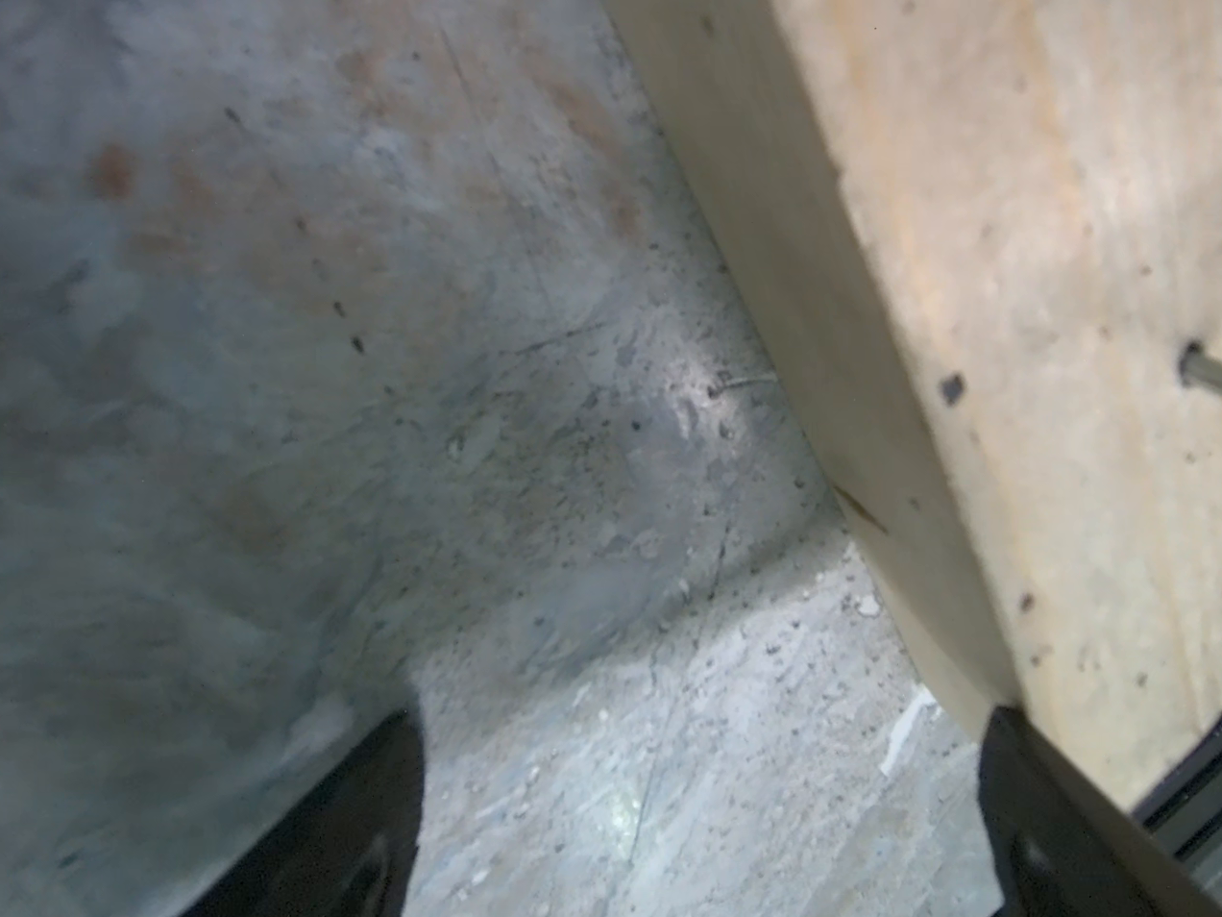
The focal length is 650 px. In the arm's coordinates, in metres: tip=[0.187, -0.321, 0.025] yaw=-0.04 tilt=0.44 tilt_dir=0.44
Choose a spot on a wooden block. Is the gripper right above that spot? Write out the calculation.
Wooden block: at (1008, 23)
Where the gripper would land: (659, 655)
Error right in the image ~ 0.020 m
Error up in the image ~ 0.087 m
Image right, in the arm's axes = (cos(yaw), sin(yaw)) = (cos(-0.04), sin(-0.04)) = (0.999, -0.040)
Image up, in the arm's axes = (-sin(yaw), cos(yaw)) = (0.040, 0.999)
Move = error right * image right + error up * image up = 0.020 * (0.999, -0.040) + 0.087 * (0.040, 0.999) = (0.023, 0.086) m
New position = tip + move = (0.187, -0.321) + (0.023, 0.086) = (0.210, -0.235) m
Length of the move = sqrt(0.023**2 + 0.086**2) = 0.089 m
Lined up (within 0.02 m)? 0.089 >= 0.02, so no
